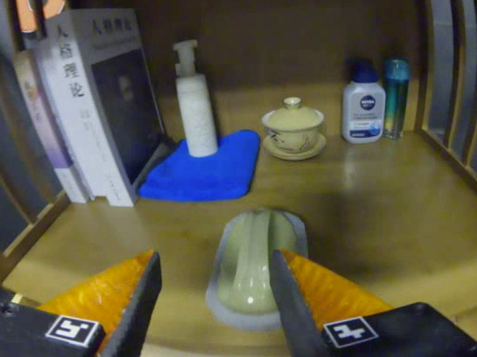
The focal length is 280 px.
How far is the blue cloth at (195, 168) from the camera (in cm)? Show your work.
True size ≈ 13.1 cm
Endpoints: (150, 172), (255, 163)
Apparent size = √((255 - 150)² + (172 - 163)²) = 105 px
Distance = focal length · true size / apparent size = 280 · 13.1 / 105 = 34.9 cm
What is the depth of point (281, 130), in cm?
34.4
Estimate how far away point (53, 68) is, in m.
0.244
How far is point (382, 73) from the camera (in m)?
0.359
